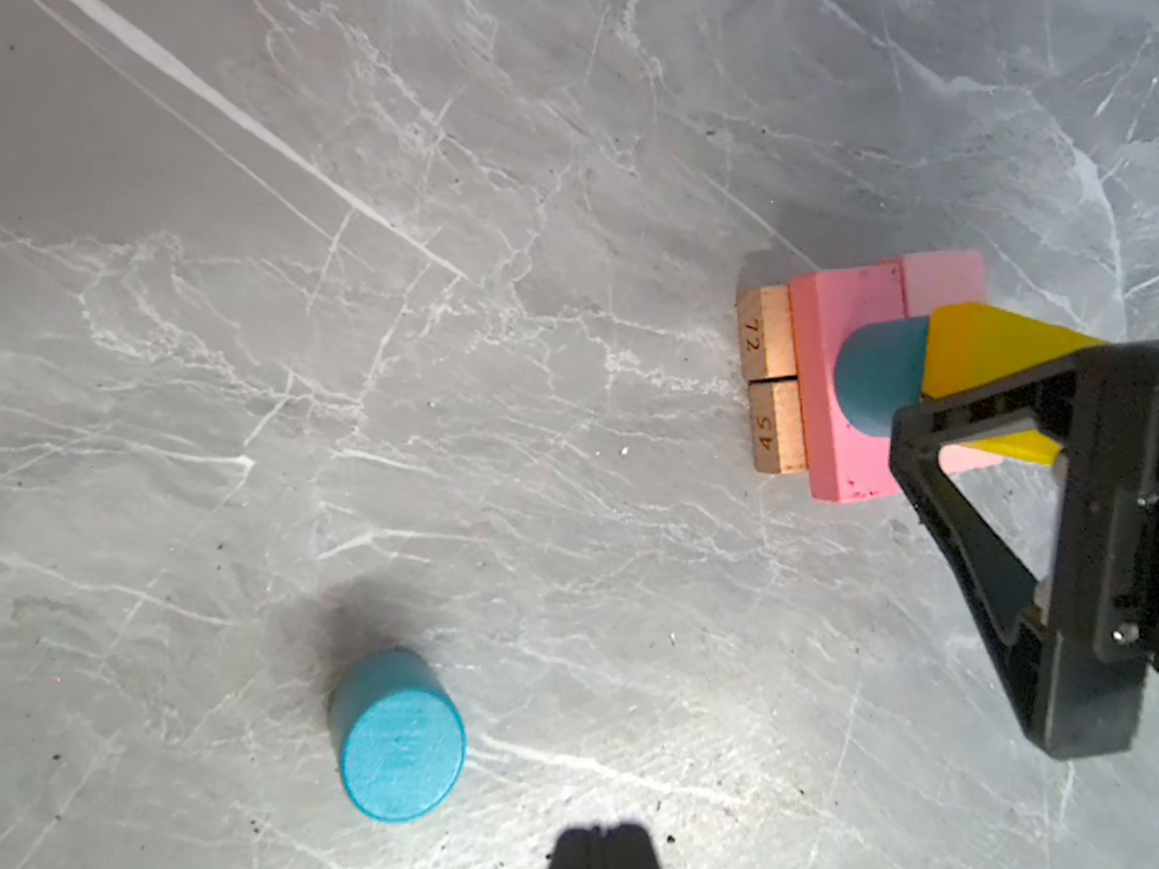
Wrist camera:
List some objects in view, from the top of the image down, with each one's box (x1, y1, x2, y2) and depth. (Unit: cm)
wooden block: [896, 250, 987, 316], 25.7 cm
pink block: [789, 251, 996, 503], 24.4 cm
wooden block: [738, 286, 798, 381], 25.5 cm
wooden block: [748, 380, 807, 474], 25.5 cm
blue cylinder: [329, 648, 467, 823], 20.1 cm

